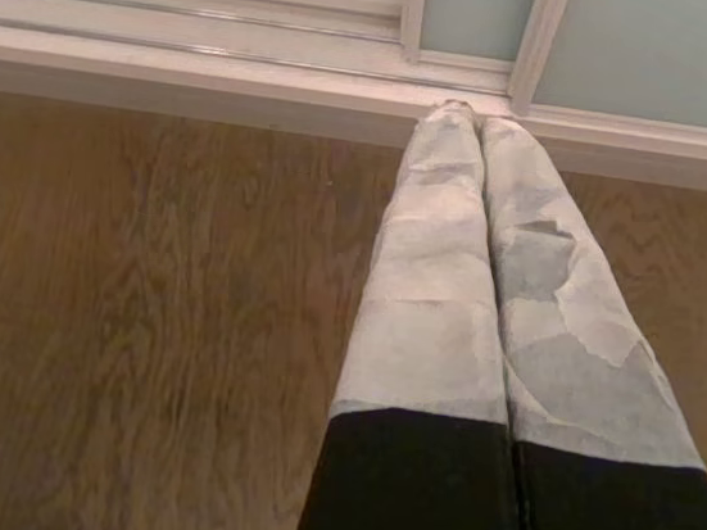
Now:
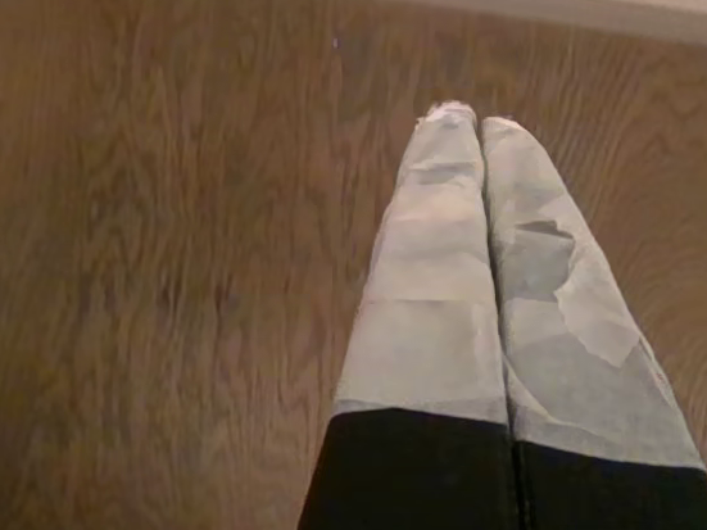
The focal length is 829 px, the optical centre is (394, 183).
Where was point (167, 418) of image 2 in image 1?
[165, 528]
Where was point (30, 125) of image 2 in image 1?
[53, 253]
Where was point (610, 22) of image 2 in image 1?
[570, 164]
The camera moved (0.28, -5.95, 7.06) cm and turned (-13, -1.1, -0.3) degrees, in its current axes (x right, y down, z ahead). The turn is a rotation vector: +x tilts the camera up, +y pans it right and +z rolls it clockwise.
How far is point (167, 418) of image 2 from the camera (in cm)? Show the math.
In image 1: (165, 528)
Lens distortion: small
With the camera's turn undone = (165, 528) rotated by (13, 1.1, 0.3) degrees = (195, 321)
Parallax in y = 321 - 418 = -97 px
Pixels from centre = 321 - 183 = 138 px
Depth = (focal length · move down - pixels from centre · move ahead) / parallax = (829 · (-5.95) - 138 · 7.06) / (-97) = (-4932.55 - 974.28) / (-97) = -5906.83 / (-97) = 60.9 cm
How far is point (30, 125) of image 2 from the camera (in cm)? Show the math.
In image 1: (53, 253)
Lens distortion: small
With the camera's turn undone = (53, 253) rotated by (13, 1.1, 0.3) degrees = (69, 62)
Parallax in y = 62 - 125 = -63 px
Pixels from centre = 62 - 183 = -121 px
Depth = (focal length · move down - pixels from centre · move ahead) / parallax = (829 · (-5.95) - (-121) · 7.06) / (-63) = (-4932.55 - (-854.26)) / (-63) = -4078.29 / (-63) = 64.7 cm
